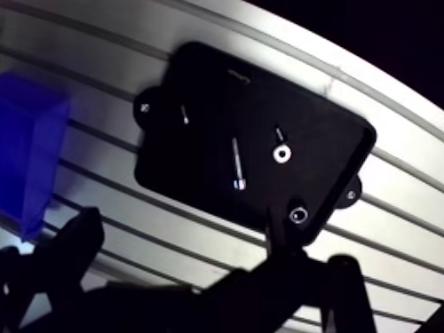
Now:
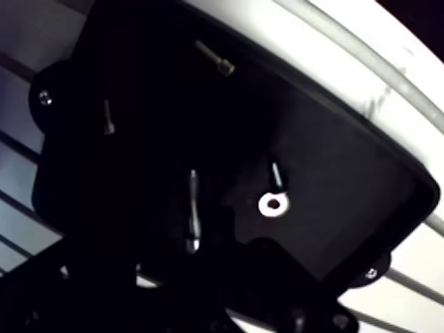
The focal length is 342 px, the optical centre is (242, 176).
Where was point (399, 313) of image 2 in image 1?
[385, 233]
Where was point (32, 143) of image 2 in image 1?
[132, 139]
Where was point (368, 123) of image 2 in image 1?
[326, 99]
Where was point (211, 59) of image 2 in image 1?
[237, 77]
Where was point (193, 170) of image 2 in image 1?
[233, 138]
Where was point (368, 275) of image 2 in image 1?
[348, 197]
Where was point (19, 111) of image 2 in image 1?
[123, 120]
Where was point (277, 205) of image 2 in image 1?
[284, 154]
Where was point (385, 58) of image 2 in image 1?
[328, 62]
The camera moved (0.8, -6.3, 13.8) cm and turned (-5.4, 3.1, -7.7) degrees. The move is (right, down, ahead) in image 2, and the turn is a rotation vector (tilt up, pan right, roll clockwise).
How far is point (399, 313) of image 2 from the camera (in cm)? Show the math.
Match in image 1: (385, 233)
Lens distortion: too large to triangulate
Estimated depth: about 24.7 cm
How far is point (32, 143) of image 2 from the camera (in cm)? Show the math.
Match in image 1: (132, 139)
Lens distortion: too large to triangulate
Estimated depth: about 17.9 cm
